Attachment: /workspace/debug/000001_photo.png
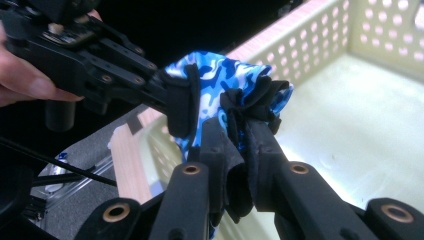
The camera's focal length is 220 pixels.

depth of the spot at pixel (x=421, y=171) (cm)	18
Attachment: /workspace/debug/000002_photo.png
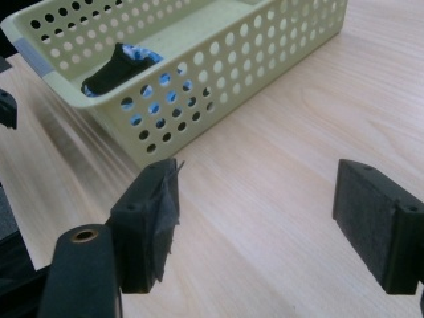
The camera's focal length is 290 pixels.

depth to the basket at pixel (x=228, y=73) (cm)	23
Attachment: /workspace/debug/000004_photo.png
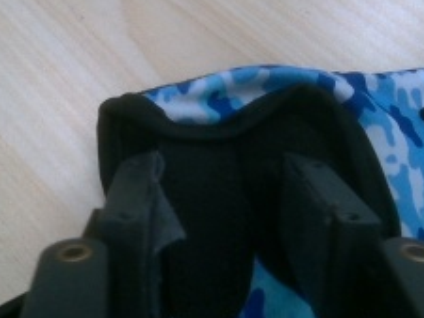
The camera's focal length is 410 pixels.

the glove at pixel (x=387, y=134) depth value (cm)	12
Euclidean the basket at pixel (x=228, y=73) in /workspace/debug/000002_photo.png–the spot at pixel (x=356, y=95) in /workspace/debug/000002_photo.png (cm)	11
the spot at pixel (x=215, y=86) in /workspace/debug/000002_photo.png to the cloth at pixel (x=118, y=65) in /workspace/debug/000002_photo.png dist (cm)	12
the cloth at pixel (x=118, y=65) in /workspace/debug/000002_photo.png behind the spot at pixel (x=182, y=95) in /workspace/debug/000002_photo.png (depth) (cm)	8
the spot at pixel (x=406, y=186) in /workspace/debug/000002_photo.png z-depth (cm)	19
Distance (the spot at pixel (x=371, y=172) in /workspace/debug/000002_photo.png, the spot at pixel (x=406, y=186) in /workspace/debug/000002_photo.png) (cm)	13
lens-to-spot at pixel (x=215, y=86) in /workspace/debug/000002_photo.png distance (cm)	23
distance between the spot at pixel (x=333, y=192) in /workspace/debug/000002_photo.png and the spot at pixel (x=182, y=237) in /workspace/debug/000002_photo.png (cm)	11
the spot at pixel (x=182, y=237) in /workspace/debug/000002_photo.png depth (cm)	20
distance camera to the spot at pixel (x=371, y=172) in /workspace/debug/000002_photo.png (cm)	8
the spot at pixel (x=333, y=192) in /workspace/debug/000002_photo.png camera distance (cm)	19
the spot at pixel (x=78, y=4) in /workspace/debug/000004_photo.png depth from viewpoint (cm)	14
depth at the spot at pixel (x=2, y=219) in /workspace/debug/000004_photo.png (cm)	11
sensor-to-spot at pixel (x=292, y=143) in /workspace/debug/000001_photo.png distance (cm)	24
